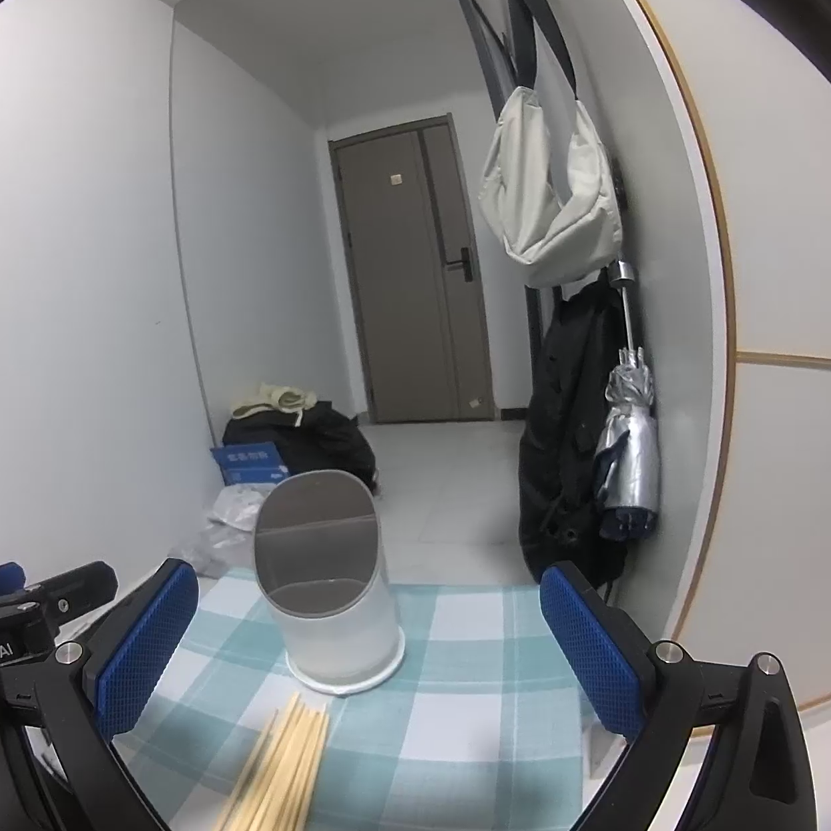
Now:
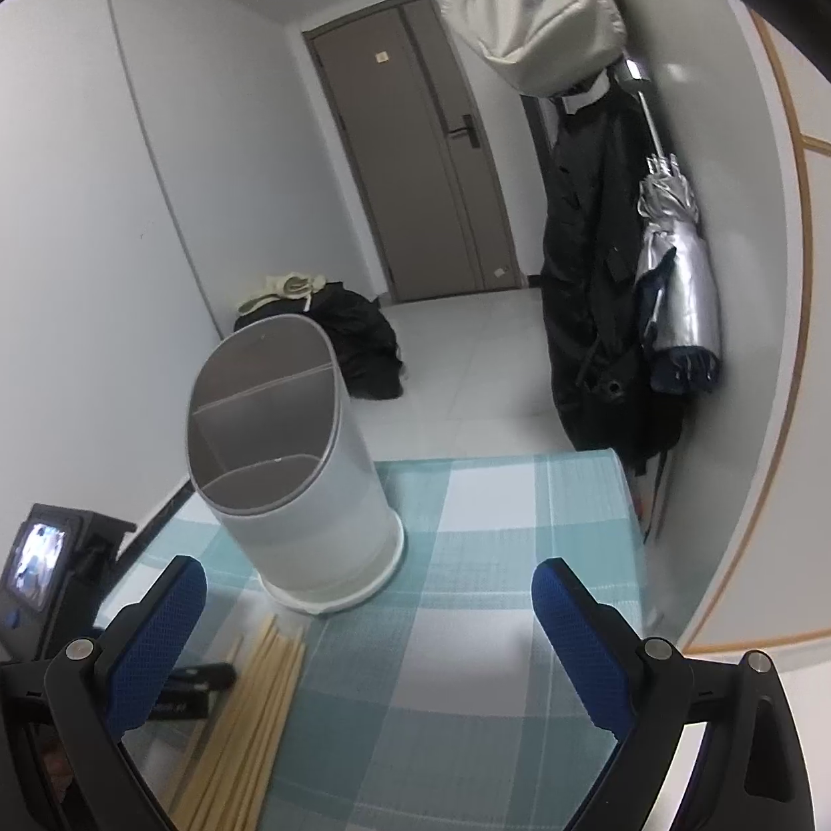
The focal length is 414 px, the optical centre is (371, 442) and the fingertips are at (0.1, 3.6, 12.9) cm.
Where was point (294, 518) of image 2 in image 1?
[337, 624]
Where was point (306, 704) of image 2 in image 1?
[333, 759]
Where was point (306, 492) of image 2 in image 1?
[353, 608]
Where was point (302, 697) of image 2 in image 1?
[329, 754]
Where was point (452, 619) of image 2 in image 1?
[443, 701]
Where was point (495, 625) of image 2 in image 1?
[476, 705]
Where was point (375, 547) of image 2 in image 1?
[386, 648]
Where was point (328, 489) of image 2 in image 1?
[365, 606]
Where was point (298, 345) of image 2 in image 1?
[346, 496]
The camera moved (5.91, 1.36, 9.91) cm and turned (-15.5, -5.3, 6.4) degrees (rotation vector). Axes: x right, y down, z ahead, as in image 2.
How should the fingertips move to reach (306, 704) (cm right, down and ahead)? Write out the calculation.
Same point in image 1: (333, 759)
Lens distortion: too large to triangulate
Depth by eye ≈ 20.9 cm
Right of the camera ≈ -3.9 cm
Down from the camera ≈ 15.7 cm
From the fingertips = (right, down, depth) − fingertips = (-3.9, 15.7, 20.9) − (0.1, 3.6, 12.9) = (-4.0, 12.1, 8.0) cm
Between the fingers? no
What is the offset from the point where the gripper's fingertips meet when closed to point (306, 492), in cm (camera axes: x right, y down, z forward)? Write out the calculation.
Same point in image 1: (353, 608)
Lens distortion: small
Corrected for the turn = (353, 608) rotated by (15.5, 5.3, -6.4) degrees = (403, 487)
Shift in x = 403 − 306 = 97 px
Pixels from centre = 403 − 371 = 32 px
Depth = (focal length × move right − pixels from centre × move ahead) / shift = (414 × 5.91 − 32 × 9.91) / 97 = (2446.74 − 317.12) / 97 = 2129.62 / 97 = 22.0 cm
Right of the camera = (x − centre x) × depth / focal length = (306 − 371) × 22.0 / 414 = -3.5 cm
Down from the camera = (y − centre y) × depth / focal length = (492 − 442) × 22.0 / 414 = 2.7 cm
From the fingertips = (right, down, depth) − fingertips = (-3.5, 2.7, 22.0) − (0.1, 3.6, 12.9) = (-3.6, -0.9, 9.1) cm
Between the fingers? no
